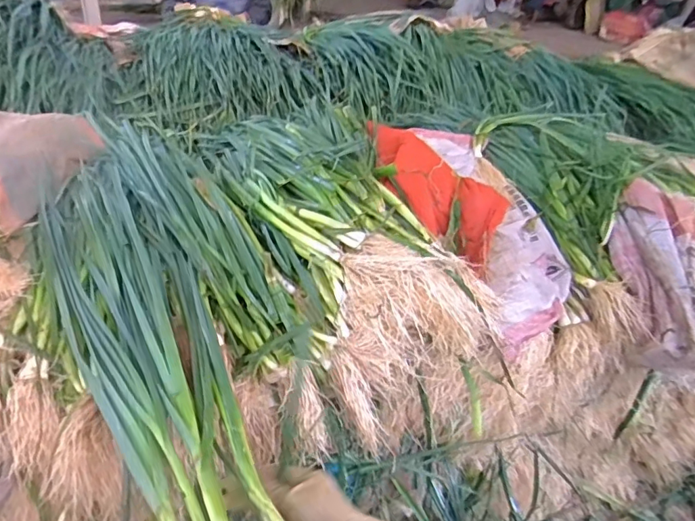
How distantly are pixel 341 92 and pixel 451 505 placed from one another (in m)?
1.189

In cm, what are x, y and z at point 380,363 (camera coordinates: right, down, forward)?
(3.9, 12.6, 60.0)

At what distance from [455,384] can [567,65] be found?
1777mm

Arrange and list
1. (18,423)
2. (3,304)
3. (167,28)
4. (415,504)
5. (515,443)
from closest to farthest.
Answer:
1. (18,423)
2. (3,304)
3. (415,504)
4. (515,443)
5. (167,28)

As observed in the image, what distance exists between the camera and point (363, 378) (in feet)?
2.032

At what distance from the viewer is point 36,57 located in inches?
51.71

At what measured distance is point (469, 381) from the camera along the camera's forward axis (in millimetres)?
614

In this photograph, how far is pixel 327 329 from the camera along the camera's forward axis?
643 mm

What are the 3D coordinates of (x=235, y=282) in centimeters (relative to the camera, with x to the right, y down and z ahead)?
(-15.6, 3.1, 66.8)

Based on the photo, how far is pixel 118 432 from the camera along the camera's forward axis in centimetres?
48.6

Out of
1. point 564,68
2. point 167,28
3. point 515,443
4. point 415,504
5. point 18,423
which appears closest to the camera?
point 18,423

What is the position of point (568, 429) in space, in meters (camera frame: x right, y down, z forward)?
(0.418, 0.321, 0.960)

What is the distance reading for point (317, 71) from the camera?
159.6 centimetres

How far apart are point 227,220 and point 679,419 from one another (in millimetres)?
966

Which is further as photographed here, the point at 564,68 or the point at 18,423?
the point at 564,68

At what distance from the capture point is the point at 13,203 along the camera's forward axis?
2.370 feet

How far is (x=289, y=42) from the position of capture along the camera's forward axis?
1684mm

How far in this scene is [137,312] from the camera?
600 millimetres

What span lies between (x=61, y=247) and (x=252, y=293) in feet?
0.935

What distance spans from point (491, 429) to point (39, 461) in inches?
23.37

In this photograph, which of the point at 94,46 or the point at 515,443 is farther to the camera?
the point at 94,46

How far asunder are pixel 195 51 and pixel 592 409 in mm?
1430

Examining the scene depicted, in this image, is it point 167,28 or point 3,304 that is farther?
point 167,28
